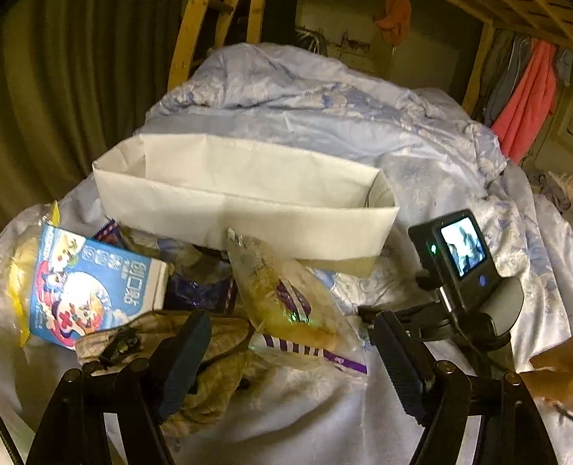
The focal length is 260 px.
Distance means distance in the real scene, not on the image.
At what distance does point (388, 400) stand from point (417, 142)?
460 mm

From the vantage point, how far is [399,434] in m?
0.11

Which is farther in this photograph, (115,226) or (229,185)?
(229,185)

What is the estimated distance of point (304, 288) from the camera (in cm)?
16.9

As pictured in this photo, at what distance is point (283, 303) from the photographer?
0.14m

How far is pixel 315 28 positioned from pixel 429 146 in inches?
76.06

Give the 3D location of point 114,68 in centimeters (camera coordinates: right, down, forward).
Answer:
(-90.8, -88.1, 90.6)

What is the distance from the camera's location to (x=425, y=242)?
172mm

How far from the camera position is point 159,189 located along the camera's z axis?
193mm

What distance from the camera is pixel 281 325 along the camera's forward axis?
132 millimetres

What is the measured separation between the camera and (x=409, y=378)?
0.224 ft

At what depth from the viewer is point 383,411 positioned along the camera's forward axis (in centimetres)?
13.0

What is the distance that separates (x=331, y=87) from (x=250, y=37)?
60.3 centimetres

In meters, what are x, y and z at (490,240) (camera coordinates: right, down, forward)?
(0.273, 0.007, 0.263)

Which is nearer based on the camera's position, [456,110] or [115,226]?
[115,226]

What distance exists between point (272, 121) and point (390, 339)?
1.727ft

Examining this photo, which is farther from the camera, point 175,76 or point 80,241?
point 175,76

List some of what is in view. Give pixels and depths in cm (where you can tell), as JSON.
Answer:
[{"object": "white bin", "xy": [245, 208], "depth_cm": 19.8}, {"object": "crumpled cloth", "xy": [212, 361], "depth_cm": 12.8}, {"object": "blue packet", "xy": [91, 287], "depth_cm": 12.7}, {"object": "bed", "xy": [300, 420], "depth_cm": 12.1}, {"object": "clear snack bag", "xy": [287, 299]}]
